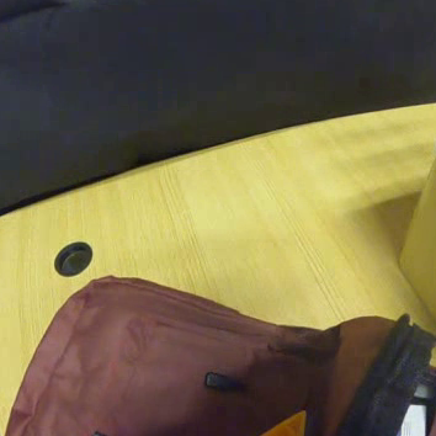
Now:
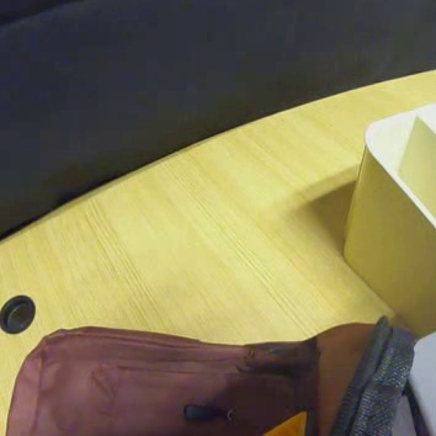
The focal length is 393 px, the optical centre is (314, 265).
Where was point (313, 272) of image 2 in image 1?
[365, 272]
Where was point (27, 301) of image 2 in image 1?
[86, 248]
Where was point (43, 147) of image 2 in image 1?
[130, 111]
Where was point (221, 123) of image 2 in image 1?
[305, 115]
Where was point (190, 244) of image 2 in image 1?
[252, 224]
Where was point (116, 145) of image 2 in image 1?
[200, 121]
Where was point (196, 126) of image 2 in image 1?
[281, 114]
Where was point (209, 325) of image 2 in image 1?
[255, 304]
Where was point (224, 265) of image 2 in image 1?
[281, 249]
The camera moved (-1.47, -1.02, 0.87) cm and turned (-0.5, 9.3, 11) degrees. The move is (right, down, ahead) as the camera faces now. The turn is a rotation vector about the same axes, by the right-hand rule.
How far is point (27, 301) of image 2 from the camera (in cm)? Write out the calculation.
Same point in image 1: (86, 248)
Lens distortion: too large to triangulate
Depth: about 38.3 cm
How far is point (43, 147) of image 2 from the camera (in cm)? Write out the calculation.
Same point in image 1: (130, 111)
Lens distortion: too large to triangulate
Depth: about 35.7 cm
